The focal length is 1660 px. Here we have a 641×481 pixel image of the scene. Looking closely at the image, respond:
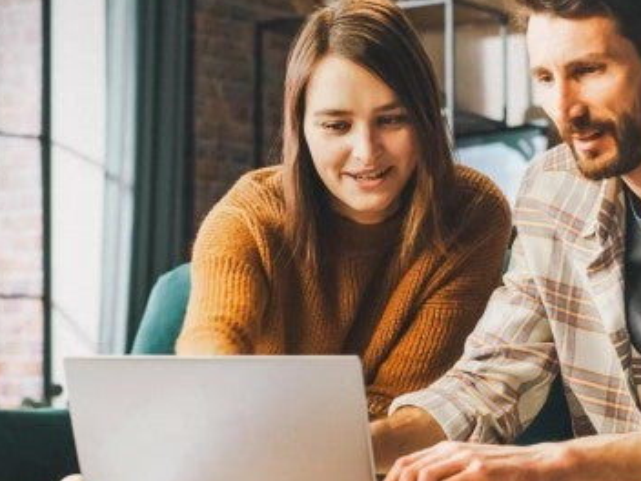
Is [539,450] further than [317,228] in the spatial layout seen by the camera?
No

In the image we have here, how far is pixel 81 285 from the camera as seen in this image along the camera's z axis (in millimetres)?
5557

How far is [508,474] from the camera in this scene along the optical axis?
1427 mm

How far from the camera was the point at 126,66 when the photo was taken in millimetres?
5447

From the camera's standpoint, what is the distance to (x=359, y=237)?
2.33 metres

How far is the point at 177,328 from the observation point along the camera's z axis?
117 inches

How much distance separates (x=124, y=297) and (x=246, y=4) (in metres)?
1.39

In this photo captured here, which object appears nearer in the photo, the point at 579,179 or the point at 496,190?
the point at 579,179

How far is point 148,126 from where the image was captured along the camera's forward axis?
5.42 meters

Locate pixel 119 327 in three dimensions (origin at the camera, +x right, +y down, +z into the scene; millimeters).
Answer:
(-636, 273, 5263)

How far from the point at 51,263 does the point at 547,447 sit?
431 centimetres

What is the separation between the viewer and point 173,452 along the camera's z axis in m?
1.43

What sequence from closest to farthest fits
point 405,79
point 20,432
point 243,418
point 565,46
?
point 243,418
point 565,46
point 405,79
point 20,432

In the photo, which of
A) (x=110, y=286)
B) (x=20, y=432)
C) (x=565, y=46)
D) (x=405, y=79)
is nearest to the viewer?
(x=565, y=46)

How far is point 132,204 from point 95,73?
0.54m

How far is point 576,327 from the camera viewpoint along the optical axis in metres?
1.99

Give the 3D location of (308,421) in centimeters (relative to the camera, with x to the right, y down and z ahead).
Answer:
(-1, 15, 137)

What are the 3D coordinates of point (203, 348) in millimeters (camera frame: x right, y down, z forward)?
(-154, 142, 2182)

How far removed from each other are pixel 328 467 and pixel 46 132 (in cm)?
443

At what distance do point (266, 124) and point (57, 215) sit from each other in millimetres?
943

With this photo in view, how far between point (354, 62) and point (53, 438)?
0.94 metres

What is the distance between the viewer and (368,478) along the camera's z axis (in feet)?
4.51
